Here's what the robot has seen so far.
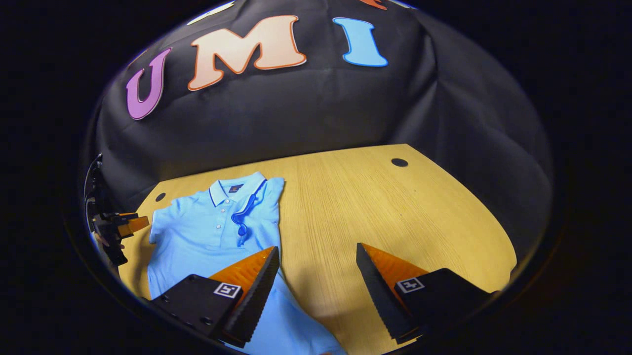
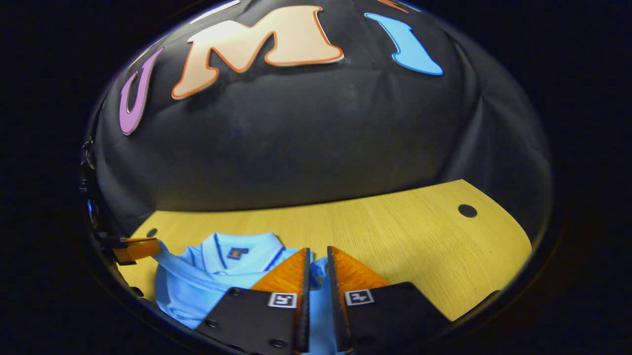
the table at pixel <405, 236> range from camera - 0.219 meters
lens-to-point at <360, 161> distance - 0.304 meters
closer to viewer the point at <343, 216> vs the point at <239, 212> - The point at <343, 216>
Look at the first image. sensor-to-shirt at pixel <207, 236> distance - 0.251 meters
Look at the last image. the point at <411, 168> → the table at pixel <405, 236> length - 0.188 meters
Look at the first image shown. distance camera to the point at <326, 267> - 0.204 meters
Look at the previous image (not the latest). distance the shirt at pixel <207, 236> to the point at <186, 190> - 0.270 meters
